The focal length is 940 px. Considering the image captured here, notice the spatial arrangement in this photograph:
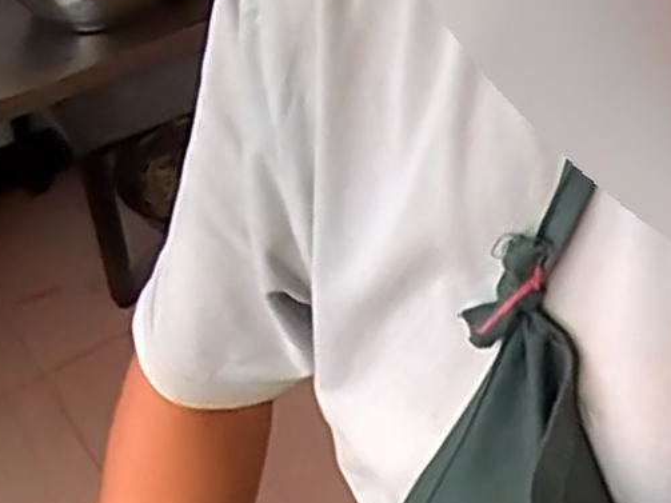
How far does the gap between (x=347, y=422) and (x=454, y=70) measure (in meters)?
0.14

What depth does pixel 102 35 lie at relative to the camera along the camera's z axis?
1.59m

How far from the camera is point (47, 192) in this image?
2.12 meters

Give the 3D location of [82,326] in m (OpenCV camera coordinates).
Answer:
(-0.506, 0.149, 1.851)

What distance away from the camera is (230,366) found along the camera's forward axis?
412 mm

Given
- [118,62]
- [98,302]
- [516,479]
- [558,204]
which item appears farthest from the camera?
[98,302]

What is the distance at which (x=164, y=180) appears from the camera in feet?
7.13

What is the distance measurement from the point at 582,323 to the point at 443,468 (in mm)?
78

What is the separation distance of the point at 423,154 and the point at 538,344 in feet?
0.20

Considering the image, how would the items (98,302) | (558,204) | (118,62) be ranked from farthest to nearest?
(98,302) → (118,62) → (558,204)

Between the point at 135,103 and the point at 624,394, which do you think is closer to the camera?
the point at 624,394

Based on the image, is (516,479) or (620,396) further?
(516,479)

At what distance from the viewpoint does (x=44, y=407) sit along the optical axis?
1718mm

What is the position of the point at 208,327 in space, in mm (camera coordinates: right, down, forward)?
(-54, 32, 398)

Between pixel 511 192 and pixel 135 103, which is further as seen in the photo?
pixel 135 103

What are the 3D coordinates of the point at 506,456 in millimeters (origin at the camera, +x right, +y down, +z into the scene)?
(51, 61, 295)

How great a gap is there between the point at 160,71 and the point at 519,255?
1501 millimetres

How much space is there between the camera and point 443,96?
0.27 metres

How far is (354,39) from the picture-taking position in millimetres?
283

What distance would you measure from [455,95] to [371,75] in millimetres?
30

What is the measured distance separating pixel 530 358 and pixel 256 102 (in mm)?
119

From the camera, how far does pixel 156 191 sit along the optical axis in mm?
2142

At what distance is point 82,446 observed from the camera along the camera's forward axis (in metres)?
1.70
